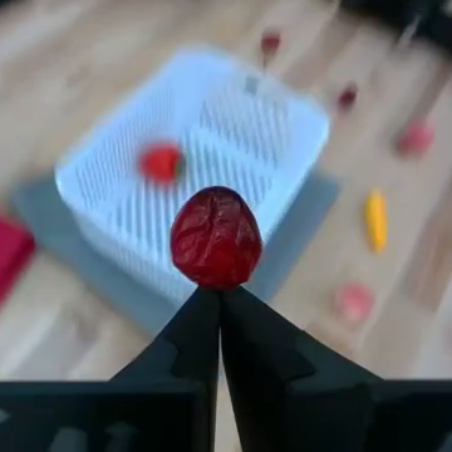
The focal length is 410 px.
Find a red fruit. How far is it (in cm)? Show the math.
Location: (215, 239)
Edge pixels: (216, 187), (216, 288)
Size in the image = 288 - 187 = 101 px
Actual size ~ 2.4 cm
Depth = focal length * actual size / size in the image = 410 * 2.4 / 101 = 9.7 cm
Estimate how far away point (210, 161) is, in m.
0.41
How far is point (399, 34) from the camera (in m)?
0.55
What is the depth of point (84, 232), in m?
0.32
